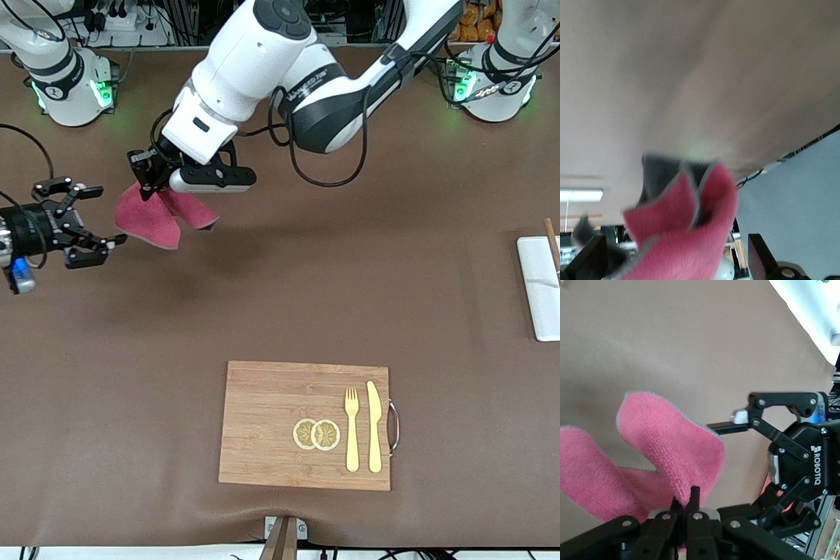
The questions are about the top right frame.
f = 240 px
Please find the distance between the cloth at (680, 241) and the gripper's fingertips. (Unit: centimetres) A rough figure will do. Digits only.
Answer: 1
